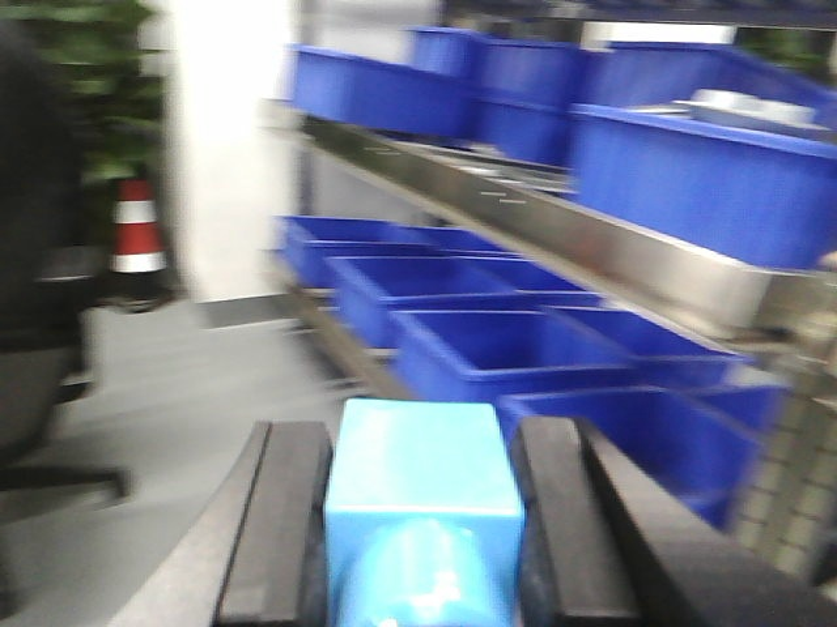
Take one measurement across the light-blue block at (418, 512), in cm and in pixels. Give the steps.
Physical size ≈ 2.8 cm
Endpoints: (324, 512), (523, 512)
Size in pixels = 523 - 324 = 199 px
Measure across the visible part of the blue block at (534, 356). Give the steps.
Physical size ≈ 57.5 cm
Endpoints: (396, 356), (625, 356)
Size in pixels = 625 - 396 = 229 px
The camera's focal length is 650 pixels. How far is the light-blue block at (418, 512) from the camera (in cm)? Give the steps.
Distance from the camera = focal length × physical size / size in pixels = 650 × 2.8 / 199 = 9.1 cm
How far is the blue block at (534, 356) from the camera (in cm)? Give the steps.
Distance from the camera = focal length × physical size / size in pixels = 650 × 57.5 / 229 = 163.2 cm
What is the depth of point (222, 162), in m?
2.476
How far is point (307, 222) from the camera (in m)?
2.408
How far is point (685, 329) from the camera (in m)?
0.788
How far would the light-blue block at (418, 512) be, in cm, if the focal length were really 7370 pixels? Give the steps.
Distance from the camera = focal length × physical size / size in pixels = 7370 × 2.8 / 199 = 103.7 cm
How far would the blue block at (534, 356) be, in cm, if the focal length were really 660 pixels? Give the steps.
Distance from the camera = focal length × physical size / size in pixels = 660 × 57.5 / 229 = 165.7 cm
